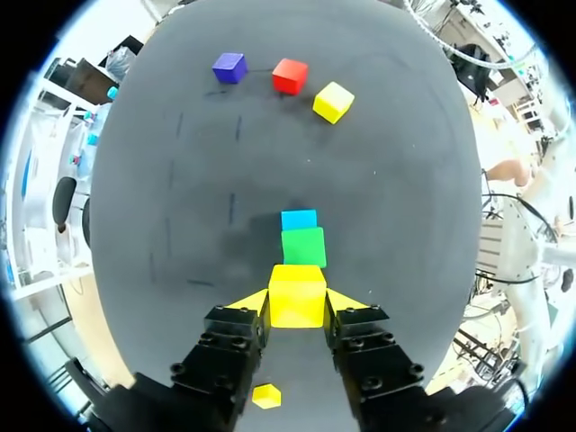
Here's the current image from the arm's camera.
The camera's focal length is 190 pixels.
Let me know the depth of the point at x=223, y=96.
The camera is 18.7cm from the point at x=223, y=96.

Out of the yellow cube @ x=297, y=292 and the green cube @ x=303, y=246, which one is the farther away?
The green cube lies farther out.

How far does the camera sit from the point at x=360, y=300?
Close to 19.9cm.

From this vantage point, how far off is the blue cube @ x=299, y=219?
About 16.4cm.

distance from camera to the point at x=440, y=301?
It's roughly 20.5cm from the lens.

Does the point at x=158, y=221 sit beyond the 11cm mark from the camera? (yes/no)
yes

